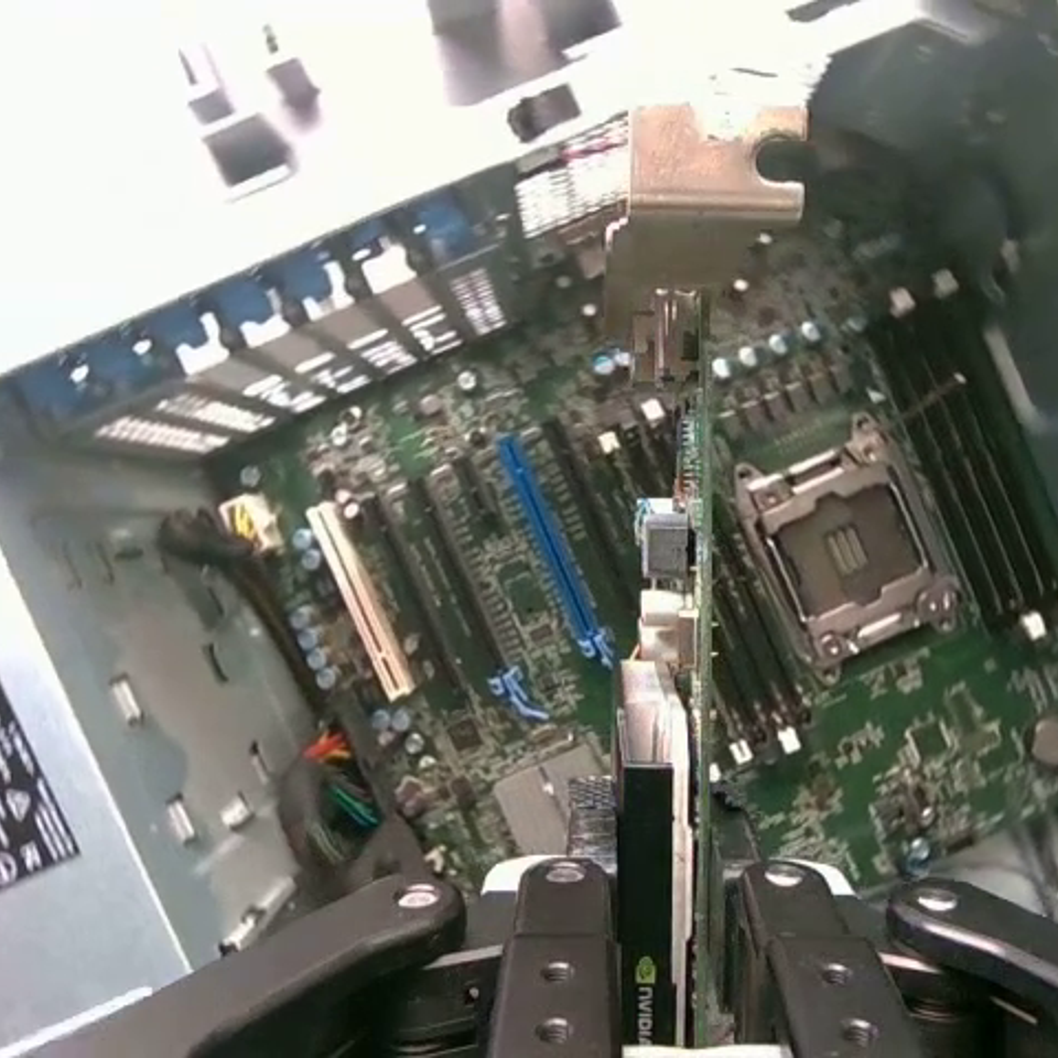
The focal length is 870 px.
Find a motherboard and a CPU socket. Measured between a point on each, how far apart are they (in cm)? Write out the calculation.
Motherboard: pixel (920, 695), depth ≈ 37.7 cm
CPU socket: pixel (843, 534), depth ≈ 37.4 cm
Difference in the image plane ≈ 7.8 cm
Depth difference = 37.7 − 37.4 = 0.3 cm
Total distance = √(difference in the image plane² + depth difference²) = √(7.8² + 0.3²) = 7.8 cm
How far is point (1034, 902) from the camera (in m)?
0.39
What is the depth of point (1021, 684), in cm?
37.9
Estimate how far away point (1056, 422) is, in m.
0.35
